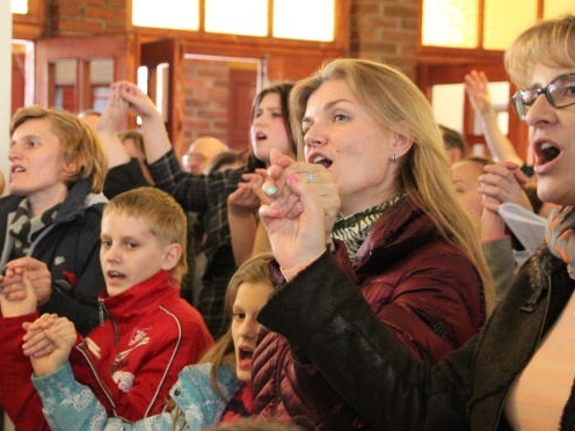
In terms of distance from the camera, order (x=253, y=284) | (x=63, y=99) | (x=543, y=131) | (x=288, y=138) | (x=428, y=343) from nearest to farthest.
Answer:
(x=543, y=131) → (x=428, y=343) → (x=253, y=284) → (x=288, y=138) → (x=63, y=99)

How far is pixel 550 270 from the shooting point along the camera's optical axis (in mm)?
1472

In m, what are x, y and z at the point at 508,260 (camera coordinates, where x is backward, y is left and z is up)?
(-3.01, -0.64, -0.13)

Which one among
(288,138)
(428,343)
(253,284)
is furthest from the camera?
(288,138)

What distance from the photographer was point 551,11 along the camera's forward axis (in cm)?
817

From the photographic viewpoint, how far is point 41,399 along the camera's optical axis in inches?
109

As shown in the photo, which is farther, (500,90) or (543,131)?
(500,90)

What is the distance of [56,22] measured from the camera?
686 centimetres

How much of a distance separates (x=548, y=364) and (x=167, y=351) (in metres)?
1.43

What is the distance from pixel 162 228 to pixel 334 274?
149 cm

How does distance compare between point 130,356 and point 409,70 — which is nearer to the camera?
point 130,356

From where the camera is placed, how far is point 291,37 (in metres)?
7.61

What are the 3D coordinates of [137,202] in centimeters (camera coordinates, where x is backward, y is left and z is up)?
(-293, 42, 4)

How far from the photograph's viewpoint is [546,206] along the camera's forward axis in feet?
12.2

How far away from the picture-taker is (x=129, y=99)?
386 centimetres

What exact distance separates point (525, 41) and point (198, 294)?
101 inches

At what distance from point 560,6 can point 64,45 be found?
402 centimetres

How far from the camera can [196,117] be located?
10.5 meters

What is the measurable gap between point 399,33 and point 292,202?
252 inches

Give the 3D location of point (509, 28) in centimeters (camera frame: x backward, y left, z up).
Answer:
(-822, -176, 148)

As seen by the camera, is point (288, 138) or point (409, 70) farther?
point (409, 70)

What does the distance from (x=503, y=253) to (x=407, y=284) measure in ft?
4.32

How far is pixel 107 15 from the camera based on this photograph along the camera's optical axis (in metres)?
6.90
